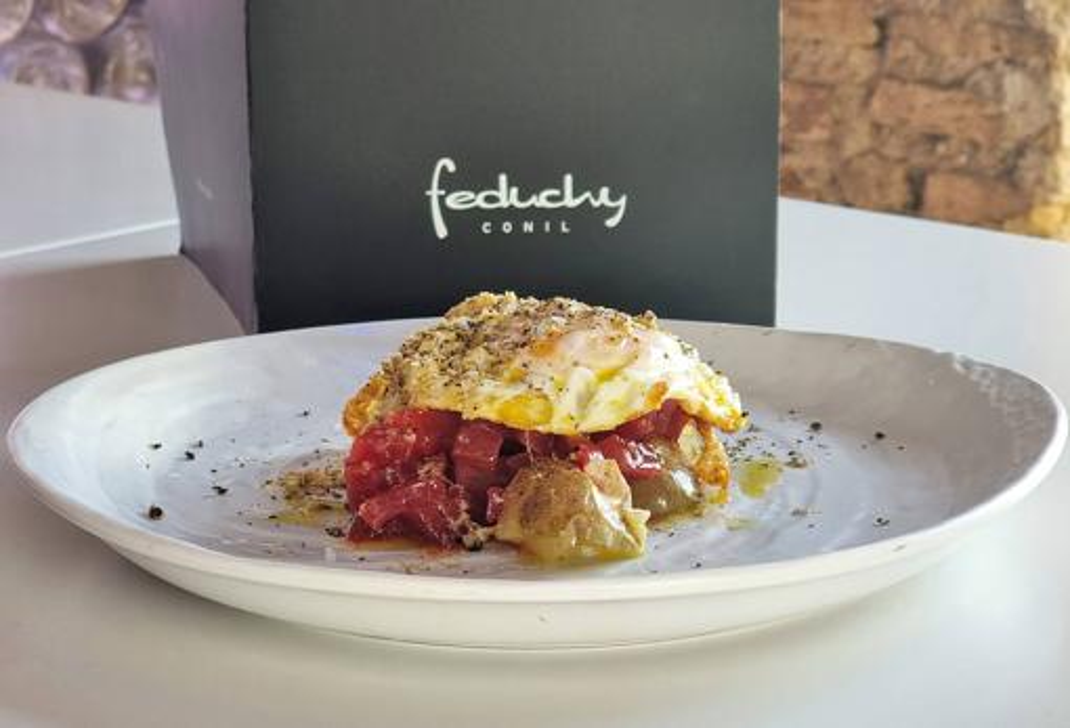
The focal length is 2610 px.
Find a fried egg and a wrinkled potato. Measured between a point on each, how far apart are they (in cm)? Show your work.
Fried egg: pixel (546, 368), depth ≈ 70.2 cm
Wrinkled potato: pixel (571, 512), depth ≈ 65.7 cm
Difference in the image plane ≈ 3.7 cm
Depth difference = 70.2 - 65.7 = 4.5 cm
Straight-line distance = √(difference in the image plane² + depth difference²) = √(3.7² + 4.5²) = 5.8 cm
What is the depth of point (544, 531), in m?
0.66
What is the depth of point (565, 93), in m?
0.87
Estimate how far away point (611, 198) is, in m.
0.88
